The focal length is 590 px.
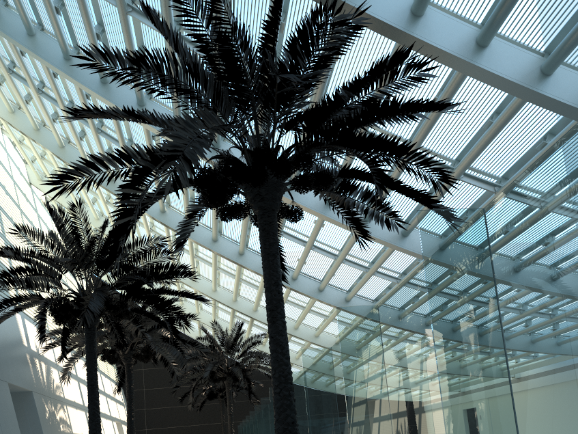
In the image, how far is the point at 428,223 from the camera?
426 centimetres

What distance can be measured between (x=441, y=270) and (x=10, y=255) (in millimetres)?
9761

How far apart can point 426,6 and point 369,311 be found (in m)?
4.12

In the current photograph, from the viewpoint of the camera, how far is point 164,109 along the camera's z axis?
47.5 feet

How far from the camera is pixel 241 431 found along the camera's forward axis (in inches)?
1186

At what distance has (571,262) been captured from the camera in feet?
10.8

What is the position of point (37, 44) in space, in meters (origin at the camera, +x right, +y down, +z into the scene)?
(-5.63, -3.73, 14.66)

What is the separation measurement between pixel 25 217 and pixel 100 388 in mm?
8867

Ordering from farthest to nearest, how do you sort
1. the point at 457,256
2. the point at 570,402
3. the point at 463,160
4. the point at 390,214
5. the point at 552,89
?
1. the point at 463,160
2. the point at 390,214
3. the point at 552,89
4. the point at 457,256
5. the point at 570,402

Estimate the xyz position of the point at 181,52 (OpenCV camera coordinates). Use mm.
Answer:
(-1294, -1928, 7819)

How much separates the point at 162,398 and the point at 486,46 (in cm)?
3168

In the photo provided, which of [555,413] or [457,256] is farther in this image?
[457,256]

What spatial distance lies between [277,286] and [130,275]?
6.20m

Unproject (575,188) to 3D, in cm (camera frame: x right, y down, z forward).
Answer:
(156, -15, 330)

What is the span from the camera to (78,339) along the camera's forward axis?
17.2 meters

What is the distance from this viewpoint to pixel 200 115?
6.63 m

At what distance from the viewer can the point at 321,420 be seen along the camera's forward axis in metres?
9.08

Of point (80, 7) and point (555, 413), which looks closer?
point (555, 413)

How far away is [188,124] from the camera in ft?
21.0

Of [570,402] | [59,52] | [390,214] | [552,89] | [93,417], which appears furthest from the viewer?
[59,52]

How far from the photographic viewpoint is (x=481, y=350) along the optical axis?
3952 millimetres

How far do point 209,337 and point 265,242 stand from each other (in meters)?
19.0

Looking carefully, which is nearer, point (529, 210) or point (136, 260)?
point (529, 210)
